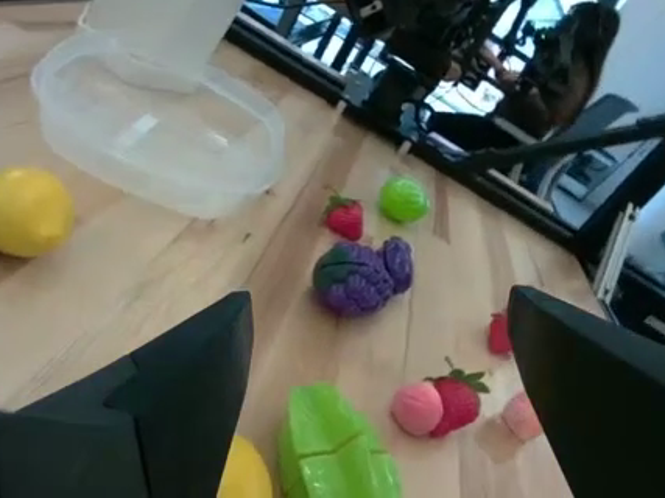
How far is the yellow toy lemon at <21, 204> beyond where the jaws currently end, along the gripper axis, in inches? 4.9 in.
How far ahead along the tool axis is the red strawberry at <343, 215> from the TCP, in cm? 31.5 cm.
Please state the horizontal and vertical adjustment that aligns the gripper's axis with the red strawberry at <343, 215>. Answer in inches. 0.1 in to the left, 3.4 in down.
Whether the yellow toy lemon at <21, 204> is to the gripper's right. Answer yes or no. No.
